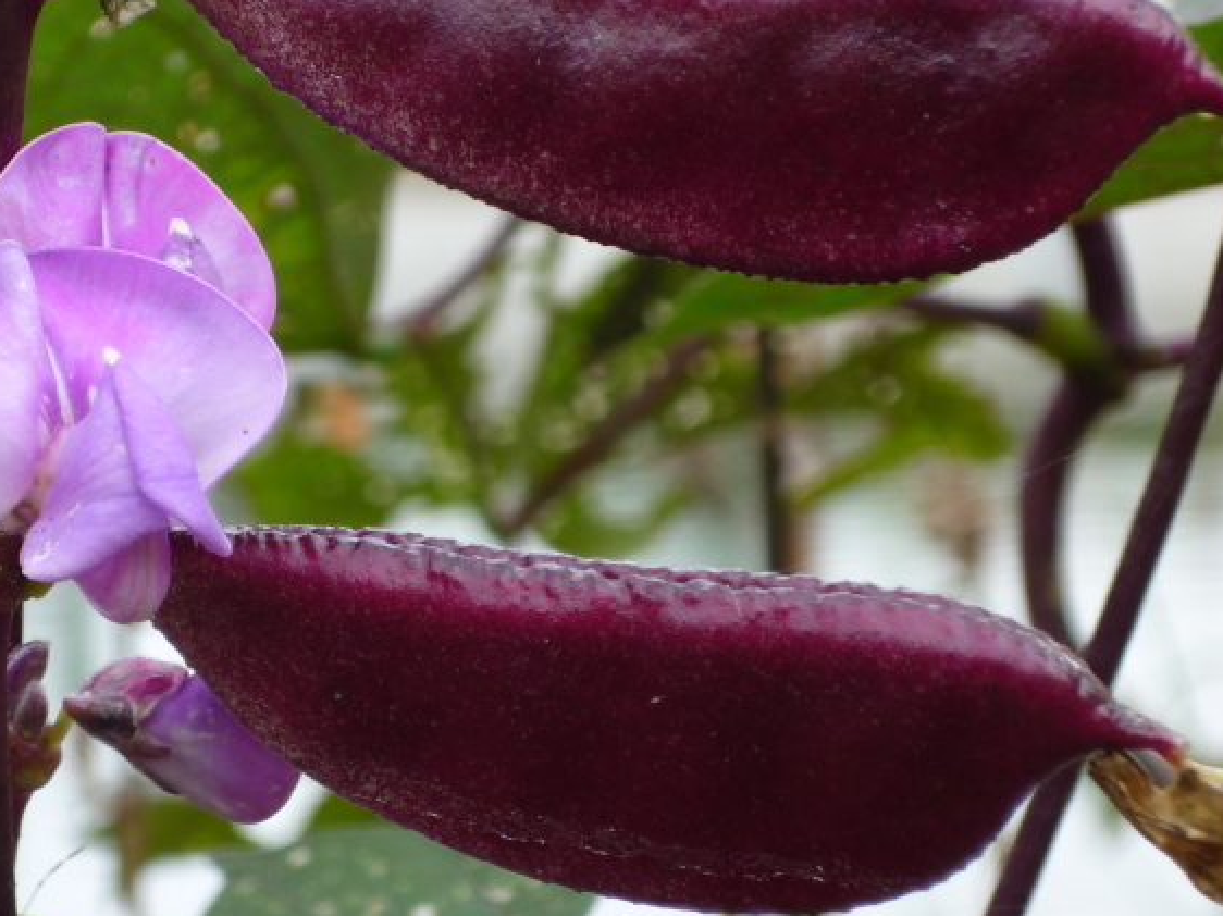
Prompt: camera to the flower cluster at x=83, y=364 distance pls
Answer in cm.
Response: 18.4cm.

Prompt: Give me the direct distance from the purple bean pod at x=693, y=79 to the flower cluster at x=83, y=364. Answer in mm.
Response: 44mm.

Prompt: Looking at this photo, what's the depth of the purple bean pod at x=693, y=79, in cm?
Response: 18.7cm.

